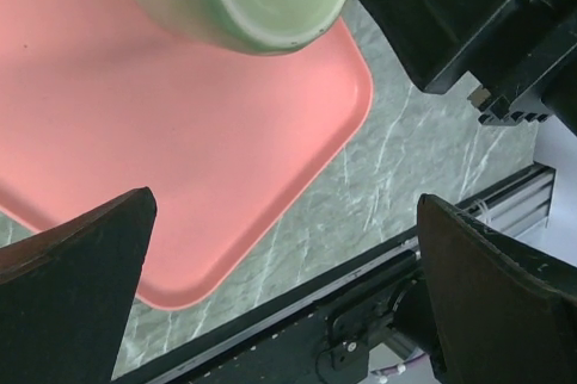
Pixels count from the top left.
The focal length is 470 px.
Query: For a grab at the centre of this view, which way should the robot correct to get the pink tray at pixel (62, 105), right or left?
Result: Left.
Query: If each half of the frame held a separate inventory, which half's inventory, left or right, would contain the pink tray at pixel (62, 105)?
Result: Left.
